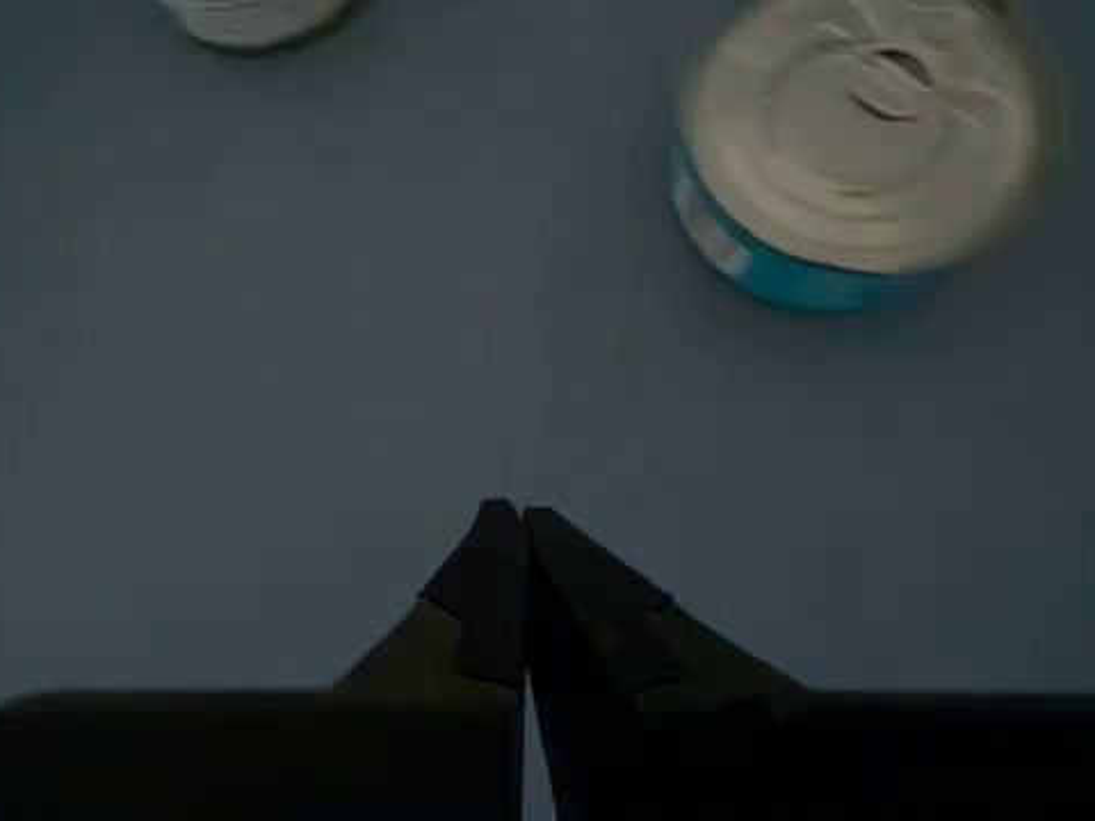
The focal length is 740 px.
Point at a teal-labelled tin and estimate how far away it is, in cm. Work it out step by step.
Location: (804, 286)
Endpoints: (672, 198), (881, 305)
Apparent span = √((881 − 672)² + (305 − 198)²) = 235 px
Real span ≈ 6.2 cm
Distance = focal length × real span / apparent span = 740 × 6.2 / 235 = 19.5 cm
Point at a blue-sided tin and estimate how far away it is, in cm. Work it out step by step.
Location: (868, 106)
Endpoints: (674, 156), (1048, 156)
Apparent span = 1048 − 674 = 374 px
Real span ≈ 8.9 cm
Distance = focal length × real span / apparent span = 740 × 8.9 / 374 = 17.6 cm
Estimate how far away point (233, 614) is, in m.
0.208
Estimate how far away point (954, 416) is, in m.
0.194
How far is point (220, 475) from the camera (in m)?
0.216
